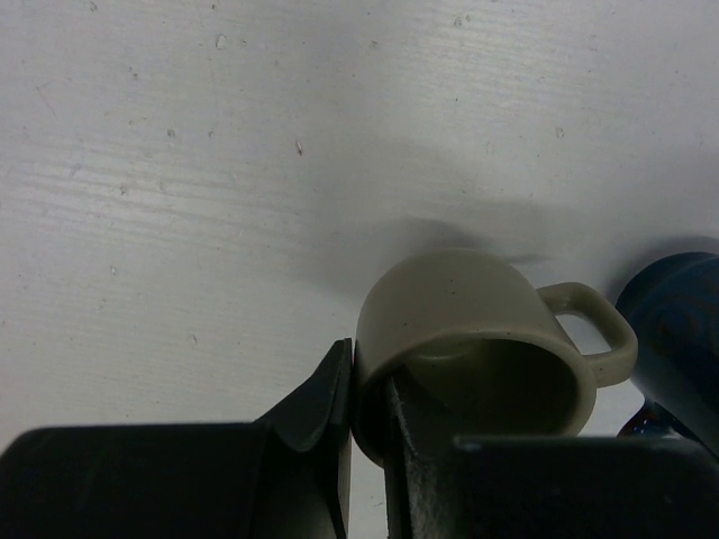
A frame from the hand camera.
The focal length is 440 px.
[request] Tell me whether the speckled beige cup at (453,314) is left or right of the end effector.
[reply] From what I can see, right.
